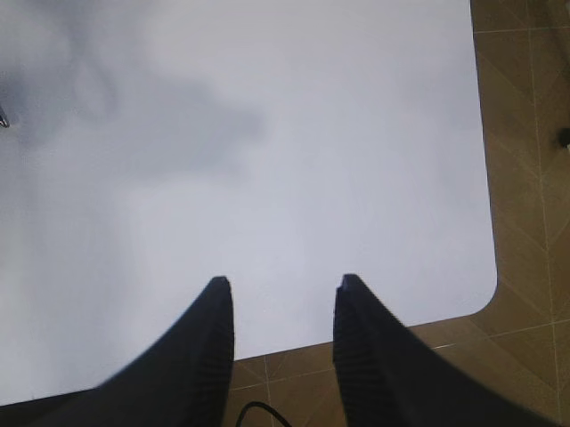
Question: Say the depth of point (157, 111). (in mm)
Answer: It's about 314 mm away.

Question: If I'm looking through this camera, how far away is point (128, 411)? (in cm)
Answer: It's 6 cm away.

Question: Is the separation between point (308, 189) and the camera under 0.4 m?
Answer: Yes

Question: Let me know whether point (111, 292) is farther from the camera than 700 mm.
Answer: No

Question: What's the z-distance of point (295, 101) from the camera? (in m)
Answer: 0.33 m or so.

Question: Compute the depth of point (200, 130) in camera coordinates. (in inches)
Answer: About 13 in from the camera.

